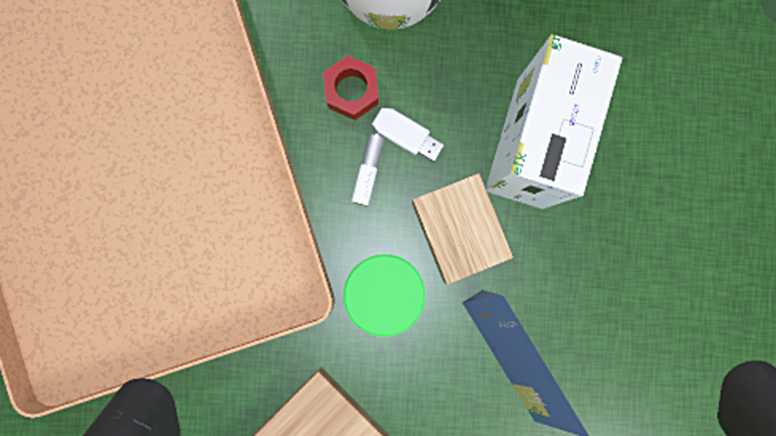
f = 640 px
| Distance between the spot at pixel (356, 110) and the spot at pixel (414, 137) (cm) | 4 |
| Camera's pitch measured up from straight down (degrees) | 4 |
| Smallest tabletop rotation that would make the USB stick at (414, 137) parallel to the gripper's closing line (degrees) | 32 |
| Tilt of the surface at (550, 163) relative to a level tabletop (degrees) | 0 |
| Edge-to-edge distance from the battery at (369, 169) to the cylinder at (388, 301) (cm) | 3 |
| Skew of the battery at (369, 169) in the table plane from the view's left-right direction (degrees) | 76 |
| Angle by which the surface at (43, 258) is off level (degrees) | 0 |
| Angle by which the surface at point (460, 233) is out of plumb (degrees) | 90 |
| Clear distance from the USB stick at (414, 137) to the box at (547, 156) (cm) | 3 |
